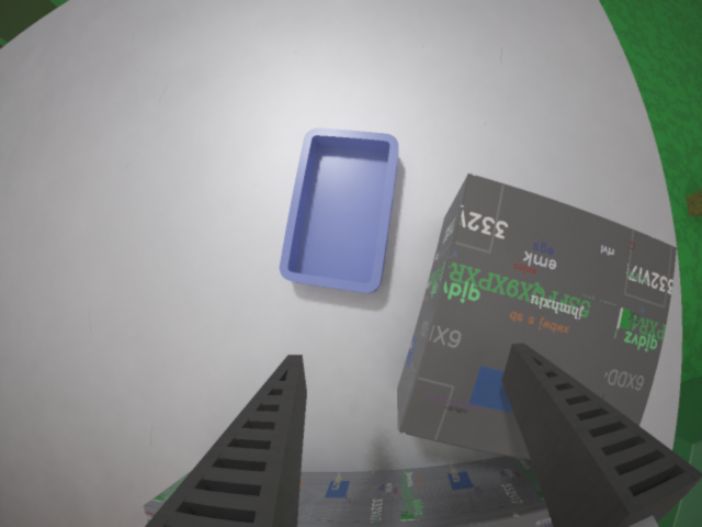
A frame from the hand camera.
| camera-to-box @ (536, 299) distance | 126 millimetres. |
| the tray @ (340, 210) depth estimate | 214 millimetres. |
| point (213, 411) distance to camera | 212 millimetres. |
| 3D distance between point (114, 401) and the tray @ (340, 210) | 222 millimetres. |
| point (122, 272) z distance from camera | 232 millimetres. |
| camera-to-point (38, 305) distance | 242 millimetres. |
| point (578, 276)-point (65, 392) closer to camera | Point (578, 276). |
